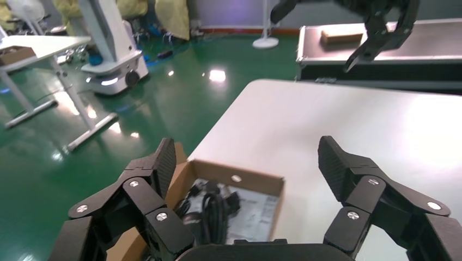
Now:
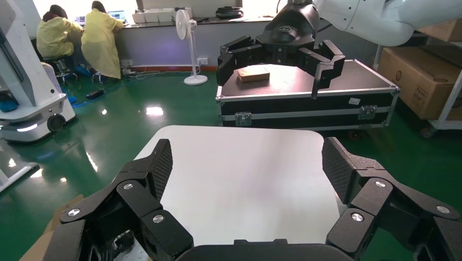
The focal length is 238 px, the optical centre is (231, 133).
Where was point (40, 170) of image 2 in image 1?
[118, 121]
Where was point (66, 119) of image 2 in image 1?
[140, 76]
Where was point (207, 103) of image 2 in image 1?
[276, 67]
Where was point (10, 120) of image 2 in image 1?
[96, 73]
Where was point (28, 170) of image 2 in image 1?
[110, 120]
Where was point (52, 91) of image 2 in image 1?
[130, 48]
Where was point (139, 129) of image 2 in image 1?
[206, 91]
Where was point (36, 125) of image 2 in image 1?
[116, 80]
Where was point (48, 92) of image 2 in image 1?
[126, 48]
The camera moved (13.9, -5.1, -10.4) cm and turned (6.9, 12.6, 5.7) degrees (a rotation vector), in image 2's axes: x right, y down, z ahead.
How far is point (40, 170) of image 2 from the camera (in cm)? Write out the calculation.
In image 1: (118, 121)
Lens distortion: small
With the camera's turn undone = (118, 121) rotated by (-6.9, -12.6, -5.7) degrees = (45, 166)
Disparity in x = 45 - 40 = 5 px, too small to triangulate
Depth ≈ 180.5 cm
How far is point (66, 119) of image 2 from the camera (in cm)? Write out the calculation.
In image 1: (140, 76)
Lens distortion: small
With the camera's turn undone = (140, 76) rotated by (-6.9, -12.6, -5.7) degrees = (72, 114)
Disparity in x = 72 - 66 = 6 px, too small to triangulate
Depth ≈ 242.4 cm
